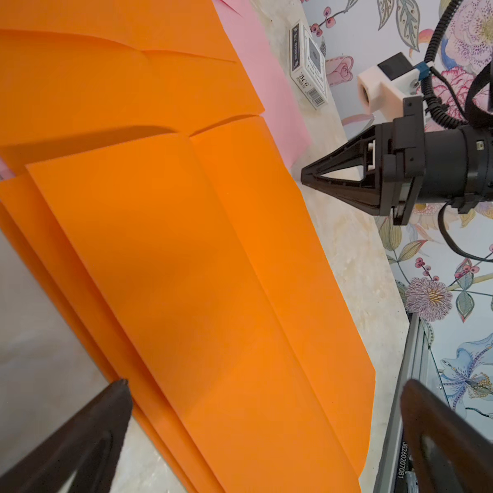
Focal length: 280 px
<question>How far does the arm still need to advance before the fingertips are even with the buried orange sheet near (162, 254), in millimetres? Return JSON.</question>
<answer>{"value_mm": 65}</answer>
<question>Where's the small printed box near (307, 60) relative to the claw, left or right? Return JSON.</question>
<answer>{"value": "right"}</answer>
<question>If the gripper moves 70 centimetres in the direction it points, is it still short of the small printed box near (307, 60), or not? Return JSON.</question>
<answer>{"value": false}</answer>
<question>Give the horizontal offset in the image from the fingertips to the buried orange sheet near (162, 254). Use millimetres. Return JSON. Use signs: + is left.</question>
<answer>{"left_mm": 55}</answer>
